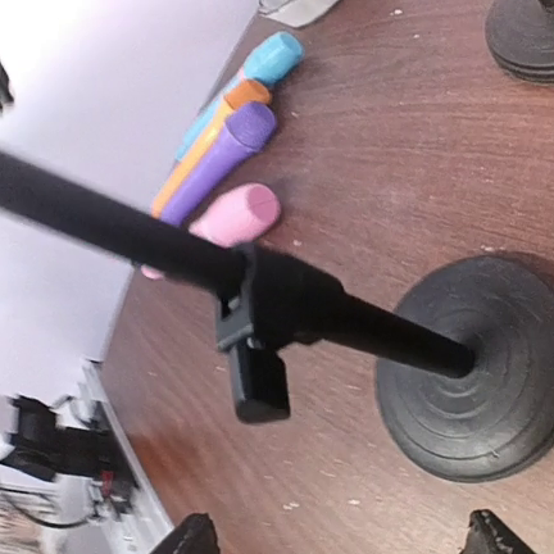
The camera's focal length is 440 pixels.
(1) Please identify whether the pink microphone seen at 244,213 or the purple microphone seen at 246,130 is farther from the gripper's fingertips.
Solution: the purple microphone
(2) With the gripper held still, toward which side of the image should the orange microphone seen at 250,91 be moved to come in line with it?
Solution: right
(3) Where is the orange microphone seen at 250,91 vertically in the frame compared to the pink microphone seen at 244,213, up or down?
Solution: up
